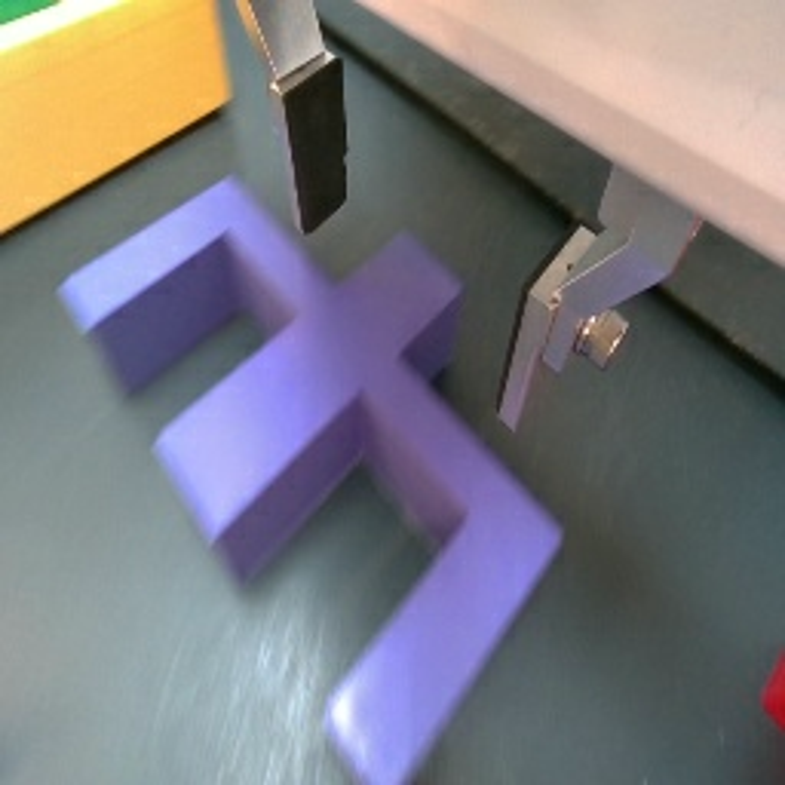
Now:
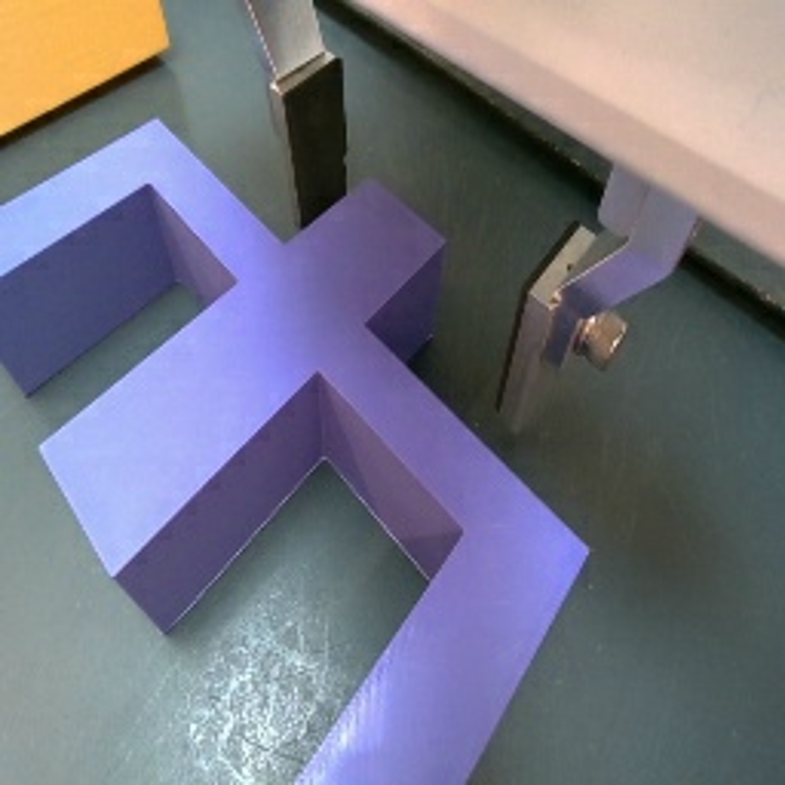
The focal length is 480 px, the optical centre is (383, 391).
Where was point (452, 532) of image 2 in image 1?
[460, 511]
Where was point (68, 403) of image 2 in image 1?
[158, 402]
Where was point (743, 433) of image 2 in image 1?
[707, 453]
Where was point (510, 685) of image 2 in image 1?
[502, 623]
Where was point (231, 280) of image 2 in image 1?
[293, 312]
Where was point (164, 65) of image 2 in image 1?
[226, 115]
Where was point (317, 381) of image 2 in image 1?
[361, 395]
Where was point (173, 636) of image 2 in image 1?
[247, 587]
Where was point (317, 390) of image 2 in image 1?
[360, 402]
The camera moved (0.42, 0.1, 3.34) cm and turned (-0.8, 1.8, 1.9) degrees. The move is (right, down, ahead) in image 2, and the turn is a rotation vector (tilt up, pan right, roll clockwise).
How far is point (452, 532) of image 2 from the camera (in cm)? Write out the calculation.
Same point in image 1: (460, 511)
Lens distortion: small, but non-square pixels can throw off triangulation
Depth by eye: about 9.9 cm
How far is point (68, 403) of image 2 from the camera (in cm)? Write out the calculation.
Same point in image 1: (158, 402)
Lens distortion: small
Without the rotation = (158, 402) rotated by (0.8, -1.8, -1.9) degrees = (140, 403)
Shift in x = 140 - 68 = 72 px
Pixels from centre = 140 - 383 = -243 px
Depth = (focal length * move right - pixels from centre * move ahead) / shift = (480 * 0.42 - (-243) * 3.34) / 72 = (201.6 - (-811.62)) / 72 = 1013.22 / 72 = 14.1 cm
